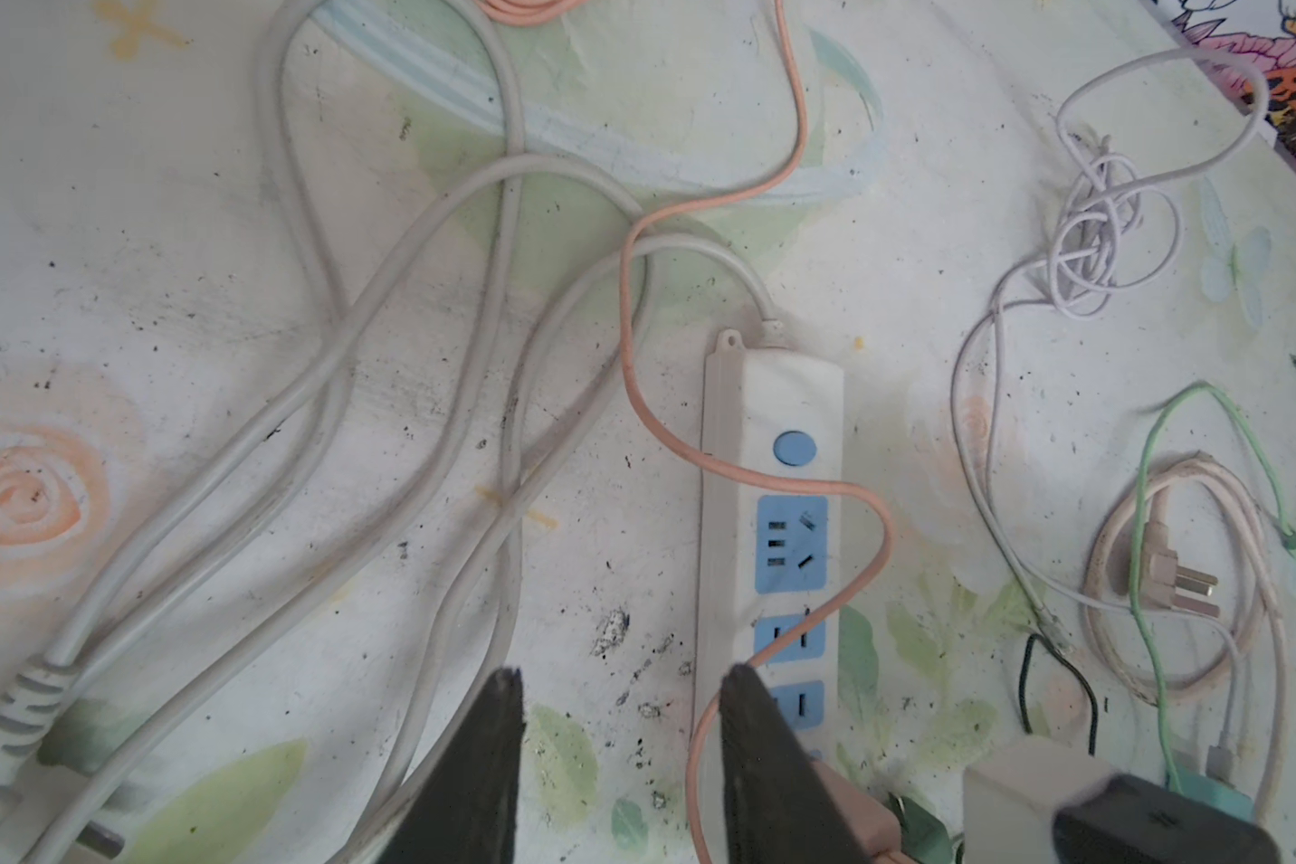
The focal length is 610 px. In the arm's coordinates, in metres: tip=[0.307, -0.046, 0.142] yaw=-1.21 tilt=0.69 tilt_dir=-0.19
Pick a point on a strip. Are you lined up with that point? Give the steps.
Strip: at (774, 391)
Going straight down, the gripper lands at: (479, 566)
Gap right in the picture: about 0.109 m
Gap up in the picture: about 0.054 m
Picture right, in the arm's axes = (cos(yaw), sin(yaw)) = (cos(-1.21), sin(-1.21)) = (0.353, -0.936)
Picture up, in the arm's axes = (-sin(yaw), cos(yaw)) = (0.936, 0.353)
Move = gap right * picture right + gap up * picture up = 0.109 * (0.353, -0.936) + 0.054 * (0.936, 0.353) = (0.089, -0.083) m
Goal = tip + move = (0.307, -0.046) + (0.089, -0.083) = (0.396, -0.129) m
Length of the move = sqrt(0.089^2 + (-0.083)^2) = 0.122 m
Lined up (within 0.02 m)? 0.122 >= 0.02, so no
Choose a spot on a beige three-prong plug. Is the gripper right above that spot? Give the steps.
Beige three-prong plug: at (1169, 579)
Going straight down, the gripper lands at: (479, 566)
Gap right in the picture: about 0.379 m
Gap up in the picture: about -0.039 m
Picture right, in the arm's axes = (cos(yaw), sin(yaw)) = (cos(-1.21), sin(-1.21)) = (0.353, -0.936)
Picture up, in the arm's axes = (-sin(yaw), cos(yaw)) = (0.936, 0.353)
Move = gap right * picture right + gap up * picture up = 0.379 * (0.353, -0.936) + (-0.039) * (0.936, 0.353) = (0.097, -0.369) m
Goal = tip + move = (0.307, -0.046) + (0.097, -0.369) = (0.404, -0.415) m
Length of the move = sqrt(0.097^2 + (-0.369)^2) = 0.382 m
Lined up (within 0.02 m)? 0.382 >= 0.02, so no
